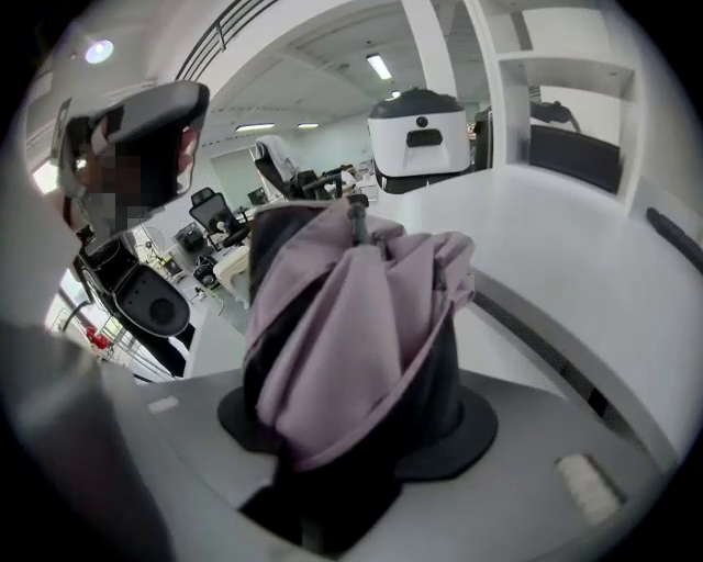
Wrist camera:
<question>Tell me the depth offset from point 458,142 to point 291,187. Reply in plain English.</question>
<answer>Something like 500 millimeters.</answer>
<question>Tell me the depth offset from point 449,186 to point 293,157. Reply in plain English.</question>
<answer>Something like 802 millimeters.</answer>
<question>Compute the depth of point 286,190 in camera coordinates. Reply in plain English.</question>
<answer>Around 1054 millimeters.</answer>
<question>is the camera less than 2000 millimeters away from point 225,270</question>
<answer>yes</answer>
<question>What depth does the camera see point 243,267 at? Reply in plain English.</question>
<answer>1121 millimeters or so.</answer>
